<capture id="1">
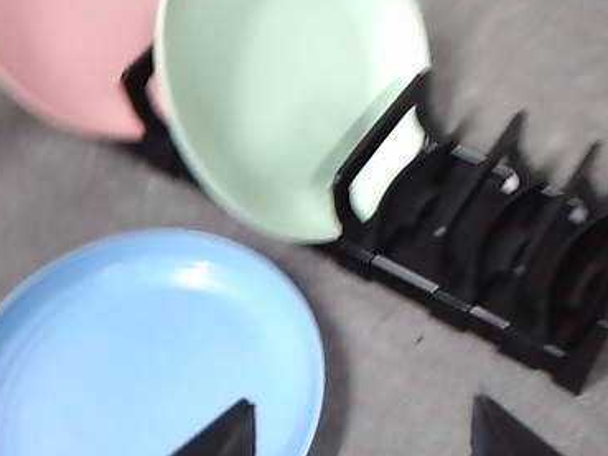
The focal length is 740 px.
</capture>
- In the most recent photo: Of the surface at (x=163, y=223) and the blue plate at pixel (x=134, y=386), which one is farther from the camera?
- the surface at (x=163, y=223)
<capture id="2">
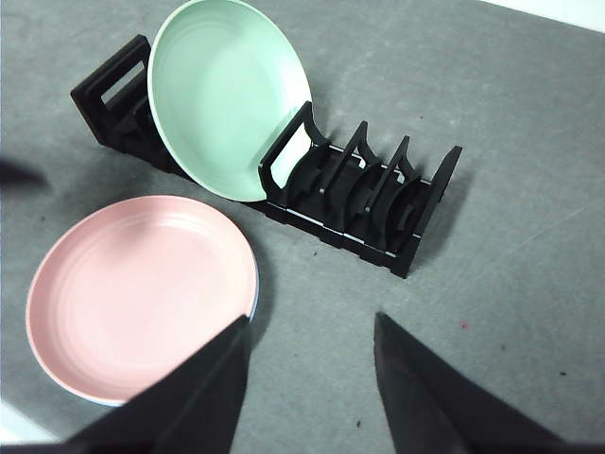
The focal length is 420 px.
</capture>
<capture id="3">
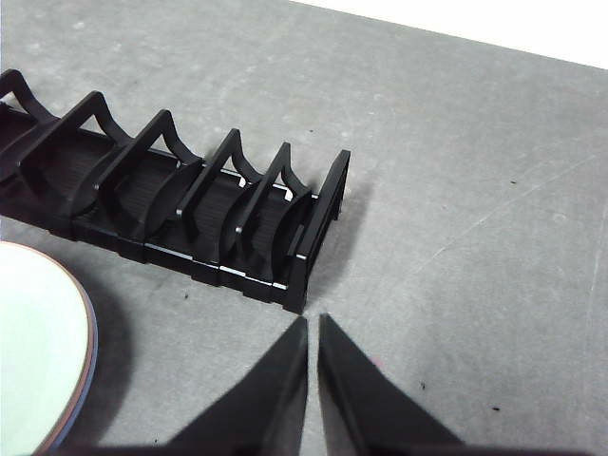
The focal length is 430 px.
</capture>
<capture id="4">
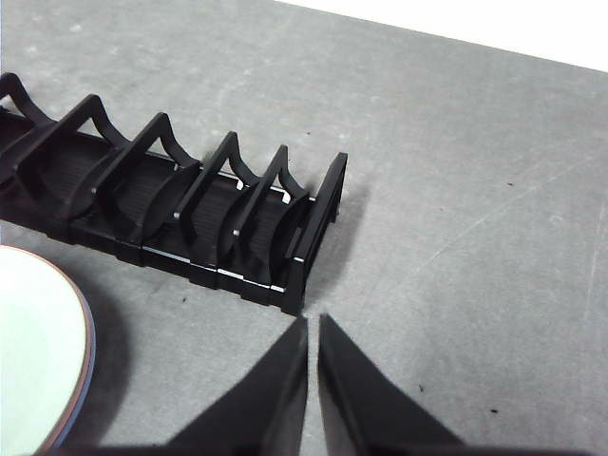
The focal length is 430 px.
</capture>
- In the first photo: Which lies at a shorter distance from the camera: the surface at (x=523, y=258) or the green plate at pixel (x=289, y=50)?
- the surface at (x=523, y=258)
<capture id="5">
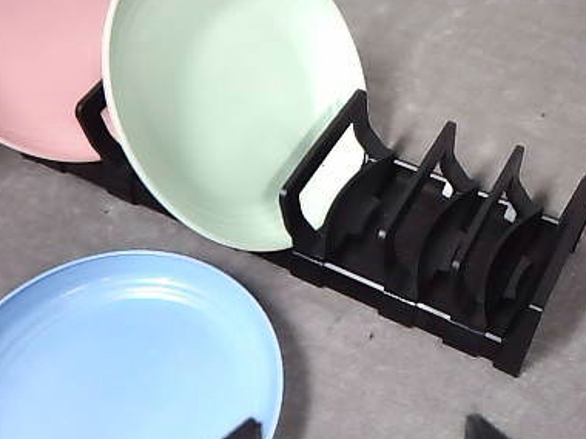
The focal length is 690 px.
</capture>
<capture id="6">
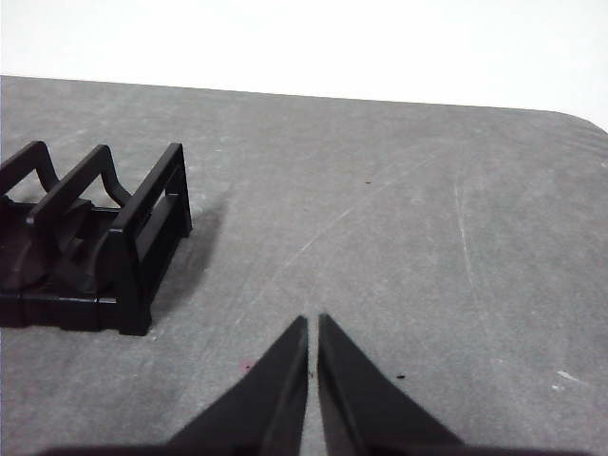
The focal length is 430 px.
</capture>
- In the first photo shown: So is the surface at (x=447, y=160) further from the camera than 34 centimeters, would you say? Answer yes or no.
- yes
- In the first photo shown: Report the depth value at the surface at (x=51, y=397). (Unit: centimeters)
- 42.8 centimeters
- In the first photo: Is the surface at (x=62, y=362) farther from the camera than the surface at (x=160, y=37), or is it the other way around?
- the surface at (x=62, y=362)
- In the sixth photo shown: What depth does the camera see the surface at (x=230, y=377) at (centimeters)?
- 24.5 centimeters
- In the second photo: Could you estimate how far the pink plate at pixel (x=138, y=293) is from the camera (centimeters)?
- 41.6 centimeters
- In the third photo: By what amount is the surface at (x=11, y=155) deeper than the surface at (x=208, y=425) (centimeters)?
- 32.1 centimeters
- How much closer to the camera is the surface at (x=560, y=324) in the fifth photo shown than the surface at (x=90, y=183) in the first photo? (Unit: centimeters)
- 9.4 centimeters
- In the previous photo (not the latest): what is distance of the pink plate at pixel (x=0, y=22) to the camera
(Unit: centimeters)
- 50.2 centimeters
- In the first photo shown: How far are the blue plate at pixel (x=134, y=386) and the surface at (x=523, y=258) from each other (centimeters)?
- 22.7 centimeters
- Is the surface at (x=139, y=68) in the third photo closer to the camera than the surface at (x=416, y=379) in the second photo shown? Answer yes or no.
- no
